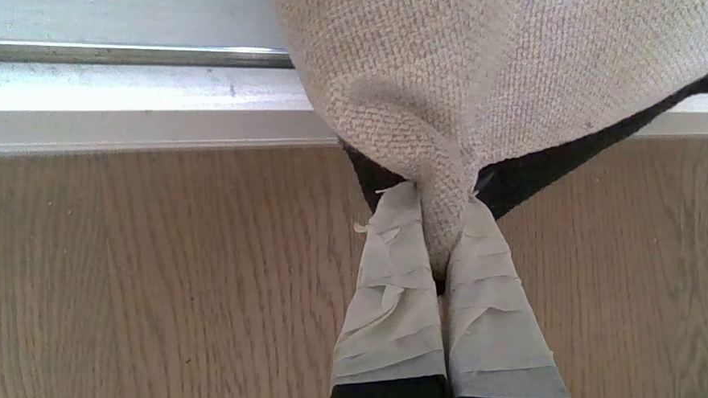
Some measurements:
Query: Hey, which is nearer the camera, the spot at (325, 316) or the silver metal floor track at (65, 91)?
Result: Going with the silver metal floor track at (65, 91).
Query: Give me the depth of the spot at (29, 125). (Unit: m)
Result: I'd estimate 0.217 metres.
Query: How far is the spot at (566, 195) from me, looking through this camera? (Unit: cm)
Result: I'd say 35.0 centimetres.
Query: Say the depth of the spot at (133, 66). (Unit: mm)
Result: The depth is 209 millimetres.
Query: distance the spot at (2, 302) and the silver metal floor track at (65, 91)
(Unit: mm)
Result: My estimate is 120 millimetres.
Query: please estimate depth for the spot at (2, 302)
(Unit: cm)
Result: The camera is 25.4 centimetres from the spot at (2, 302).
